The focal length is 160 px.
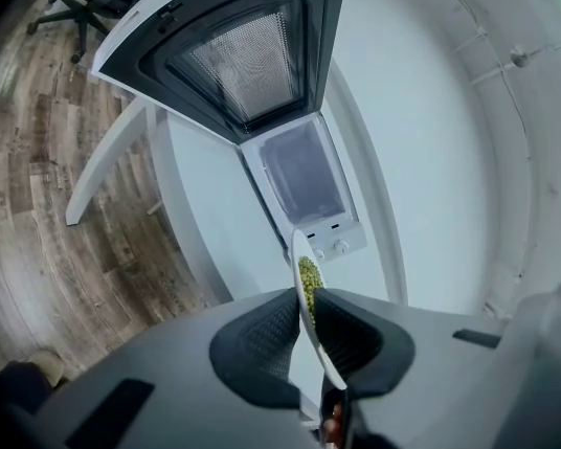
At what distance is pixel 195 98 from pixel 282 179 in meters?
0.52

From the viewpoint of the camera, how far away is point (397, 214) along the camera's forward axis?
3.445ft

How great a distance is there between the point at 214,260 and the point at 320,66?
324 mm

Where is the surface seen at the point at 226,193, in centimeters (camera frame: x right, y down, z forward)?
(-10.4, -5.9, 29.6)

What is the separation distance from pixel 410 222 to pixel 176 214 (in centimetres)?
147.9

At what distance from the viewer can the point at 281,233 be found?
19.50 inches

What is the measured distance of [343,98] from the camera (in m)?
0.97

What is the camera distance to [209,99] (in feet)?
0.61

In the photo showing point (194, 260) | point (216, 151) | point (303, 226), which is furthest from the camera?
point (303, 226)

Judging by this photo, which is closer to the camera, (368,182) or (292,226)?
(292,226)

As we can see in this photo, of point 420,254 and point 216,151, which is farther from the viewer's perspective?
point 420,254

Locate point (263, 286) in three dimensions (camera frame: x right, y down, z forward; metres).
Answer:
(-0.034, 0.118, 0.296)

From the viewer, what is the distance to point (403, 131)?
86.8cm

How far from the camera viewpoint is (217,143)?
0.32 metres

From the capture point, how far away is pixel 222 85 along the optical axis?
171mm

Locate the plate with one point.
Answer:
[307,279]

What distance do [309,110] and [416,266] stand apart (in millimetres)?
1597

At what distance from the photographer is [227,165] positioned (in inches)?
13.25
